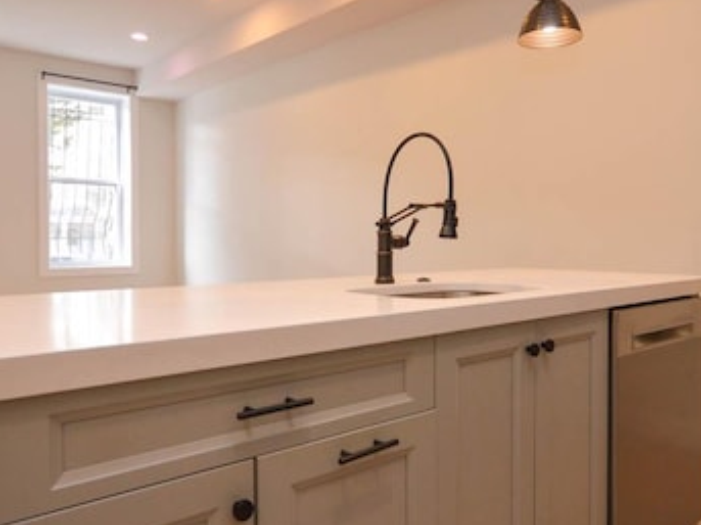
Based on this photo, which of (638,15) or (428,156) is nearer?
(638,15)

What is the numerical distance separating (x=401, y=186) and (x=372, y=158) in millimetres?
391

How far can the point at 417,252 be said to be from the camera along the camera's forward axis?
4.81 meters

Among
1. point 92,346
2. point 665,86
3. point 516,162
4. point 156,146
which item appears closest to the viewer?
point 92,346

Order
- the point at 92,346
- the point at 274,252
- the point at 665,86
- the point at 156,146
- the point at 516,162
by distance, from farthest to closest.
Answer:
the point at 156,146, the point at 274,252, the point at 516,162, the point at 665,86, the point at 92,346

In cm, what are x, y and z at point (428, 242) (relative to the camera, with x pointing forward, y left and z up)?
(474, -54, 13)

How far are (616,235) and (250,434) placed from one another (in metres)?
2.91

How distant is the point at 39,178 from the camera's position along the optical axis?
22.7 feet

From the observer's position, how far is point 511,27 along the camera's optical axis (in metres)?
4.06

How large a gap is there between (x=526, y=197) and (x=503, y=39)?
3.12 feet

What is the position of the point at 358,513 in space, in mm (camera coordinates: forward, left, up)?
(1140, -15, -429)

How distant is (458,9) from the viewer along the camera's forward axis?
4395 mm

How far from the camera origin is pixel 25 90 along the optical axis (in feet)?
22.5

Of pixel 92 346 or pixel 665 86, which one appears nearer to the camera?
pixel 92 346

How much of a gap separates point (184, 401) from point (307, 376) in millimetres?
214

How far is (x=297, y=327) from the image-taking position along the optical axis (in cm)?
103

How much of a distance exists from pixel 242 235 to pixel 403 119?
7.84 feet

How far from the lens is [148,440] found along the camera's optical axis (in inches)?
35.6

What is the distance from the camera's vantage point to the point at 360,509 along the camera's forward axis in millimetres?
1143

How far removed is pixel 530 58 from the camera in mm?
3924

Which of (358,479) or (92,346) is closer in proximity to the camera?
(92,346)

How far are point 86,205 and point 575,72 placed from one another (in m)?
5.38

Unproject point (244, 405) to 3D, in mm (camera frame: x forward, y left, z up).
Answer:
(1001, 154, -211)
